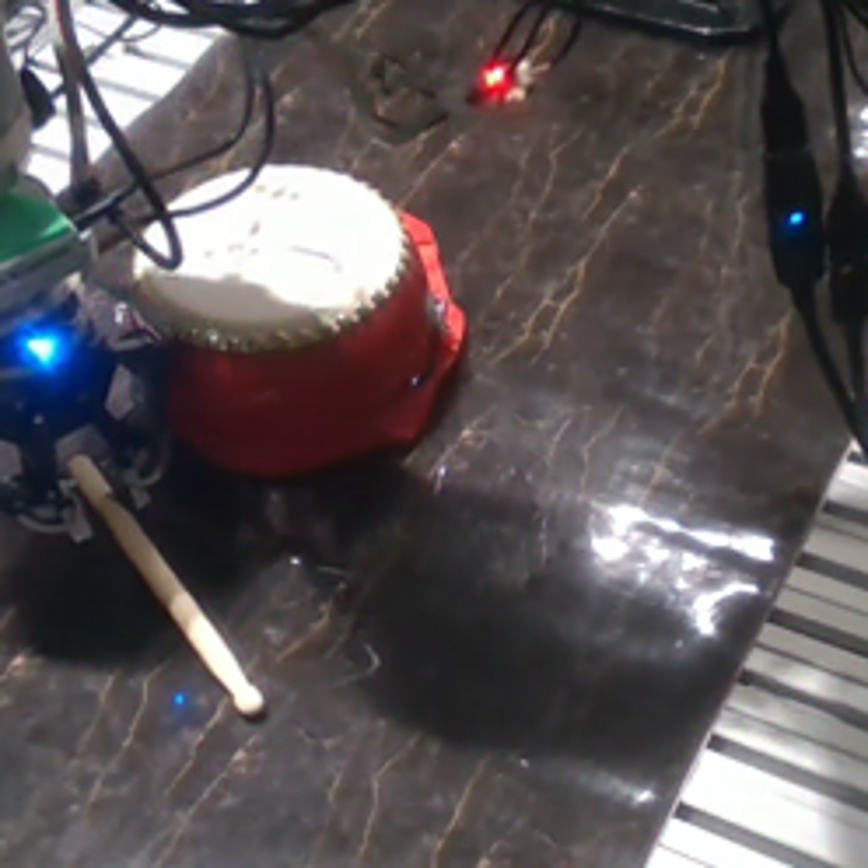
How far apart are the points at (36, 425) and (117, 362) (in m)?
0.06
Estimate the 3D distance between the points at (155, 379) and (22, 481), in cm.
9.5
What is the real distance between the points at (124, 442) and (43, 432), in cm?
5.6
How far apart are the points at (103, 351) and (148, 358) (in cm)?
2.7
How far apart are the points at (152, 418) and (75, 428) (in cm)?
4.5
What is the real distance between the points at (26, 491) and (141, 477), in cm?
7.0
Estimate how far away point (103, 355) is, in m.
0.89
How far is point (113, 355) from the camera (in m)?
0.90
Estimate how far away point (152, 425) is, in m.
0.93
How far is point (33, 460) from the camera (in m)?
0.89
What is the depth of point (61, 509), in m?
0.93
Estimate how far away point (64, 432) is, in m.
0.90
